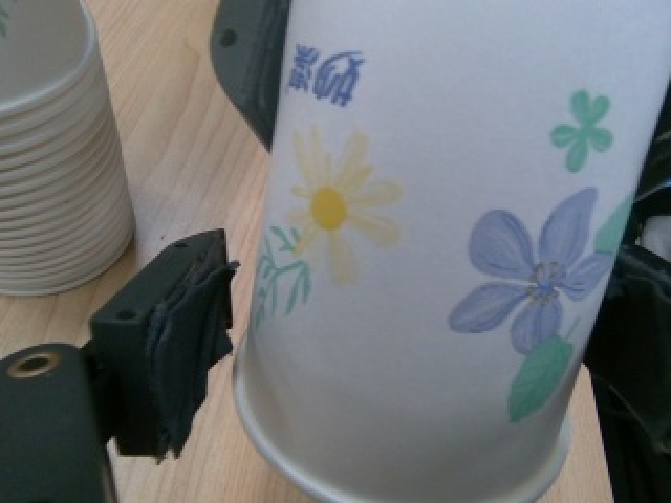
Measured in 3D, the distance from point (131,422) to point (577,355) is 0.07 metres.
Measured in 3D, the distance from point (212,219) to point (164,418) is 0.16 metres.
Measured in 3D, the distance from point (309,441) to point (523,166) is 0.06 metres.
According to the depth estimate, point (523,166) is 0.05 metres from the camera.
